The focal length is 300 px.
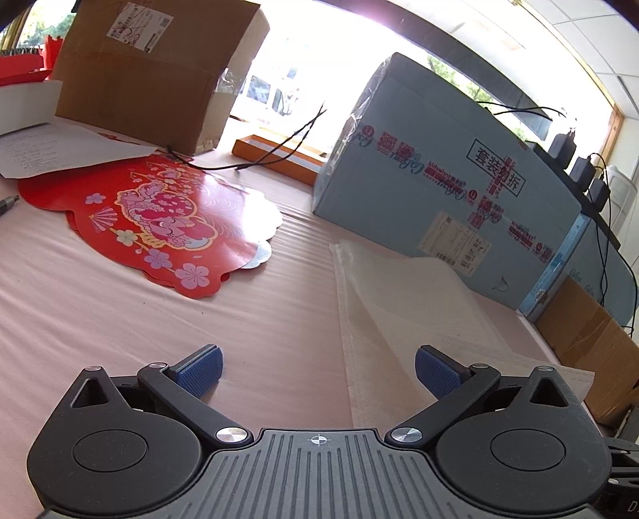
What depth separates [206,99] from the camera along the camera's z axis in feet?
1.261

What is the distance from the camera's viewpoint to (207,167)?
0.422 meters

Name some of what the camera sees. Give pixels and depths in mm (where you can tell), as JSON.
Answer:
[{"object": "pink worktop", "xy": [119, 303], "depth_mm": 147}, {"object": "brown cardboard box", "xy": [152, 76], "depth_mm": 350}, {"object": "pale blue carton", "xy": [450, 184], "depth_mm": 416}, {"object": "red paper decoration", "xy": [160, 219], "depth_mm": 231}, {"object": "bag", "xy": [404, 303]}]

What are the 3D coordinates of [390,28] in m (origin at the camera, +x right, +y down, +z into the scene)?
(0.759, -2.684, 2.330)

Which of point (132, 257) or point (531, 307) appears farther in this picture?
point (531, 307)

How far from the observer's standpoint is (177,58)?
1.117 feet

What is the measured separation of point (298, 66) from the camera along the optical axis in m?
2.564

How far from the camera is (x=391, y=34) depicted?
2.374 meters

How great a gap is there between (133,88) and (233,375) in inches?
19.73

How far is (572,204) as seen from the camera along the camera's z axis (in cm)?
41.9

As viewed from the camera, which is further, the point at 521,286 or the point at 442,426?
the point at 521,286

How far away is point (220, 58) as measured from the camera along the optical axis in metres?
0.351

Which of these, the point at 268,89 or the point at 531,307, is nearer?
the point at 531,307

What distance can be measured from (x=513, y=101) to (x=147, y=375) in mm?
4206

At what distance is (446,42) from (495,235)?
3.393m

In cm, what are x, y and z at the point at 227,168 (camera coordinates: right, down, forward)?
(-15.4, -17.8, 45.5)

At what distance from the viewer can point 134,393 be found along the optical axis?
0.080m

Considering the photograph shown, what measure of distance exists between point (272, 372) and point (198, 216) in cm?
17.5
